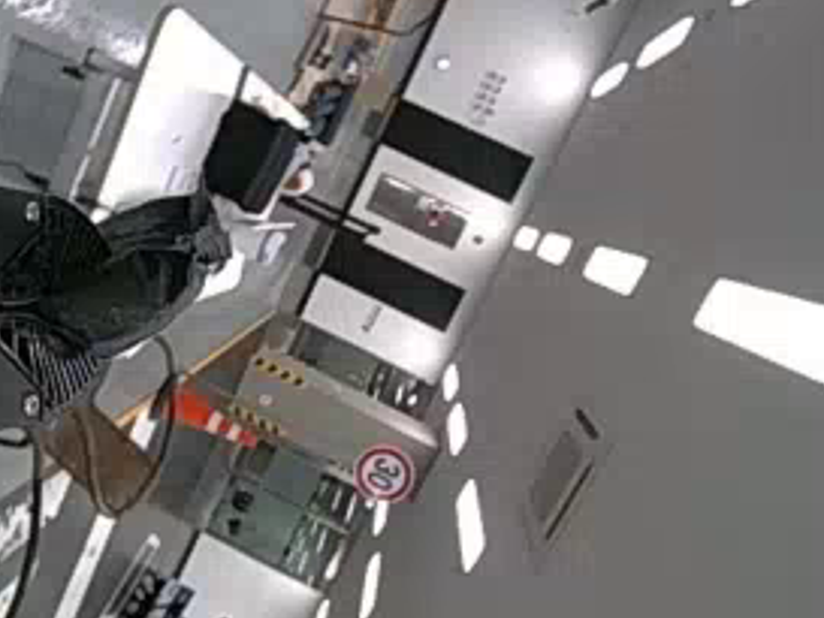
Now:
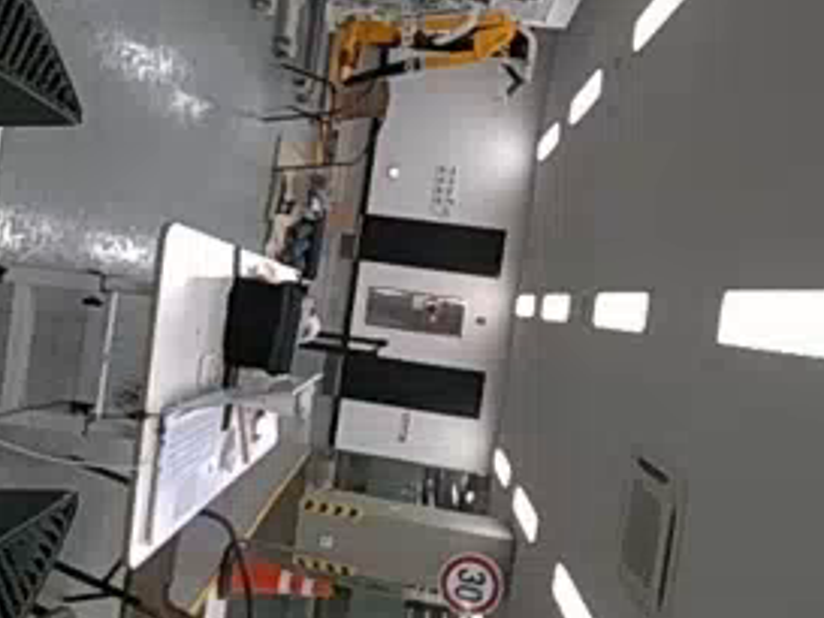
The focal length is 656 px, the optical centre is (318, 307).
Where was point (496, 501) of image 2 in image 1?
[434, 410]
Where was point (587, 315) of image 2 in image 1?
[581, 264]
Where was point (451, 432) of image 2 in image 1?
[414, 336]
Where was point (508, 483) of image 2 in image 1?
[451, 398]
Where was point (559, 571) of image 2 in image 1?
[469, 486]
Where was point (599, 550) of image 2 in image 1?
[510, 479]
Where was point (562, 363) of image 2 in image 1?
[542, 302]
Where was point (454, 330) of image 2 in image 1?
[449, 241]
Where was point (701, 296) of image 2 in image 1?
[694, 276]
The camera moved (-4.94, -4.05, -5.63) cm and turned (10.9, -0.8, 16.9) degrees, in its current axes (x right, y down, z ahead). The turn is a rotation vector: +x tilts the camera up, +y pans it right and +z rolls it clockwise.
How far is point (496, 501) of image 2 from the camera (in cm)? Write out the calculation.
Match in image 1: (434, 410)
Lens distortion: small
Without the rotation = (434, 410) rotated by (-10.9, 0.8, -16.9) degrees = (494, 500)
Parallax in x = 494 - 496 = -2 px, too small to triangulate
Depth: about 841.3 cm
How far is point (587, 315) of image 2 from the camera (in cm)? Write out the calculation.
Match in image 1: (581, 264)
Lens distortion: small
Without the rotation = (581, 264) rotated by (-10.9, 0.8, -16.9) degrees = (584, 311)
Parallax in y = 311 - 315 = -4 px, too small to triangulate
Depth: about 574.5 cm
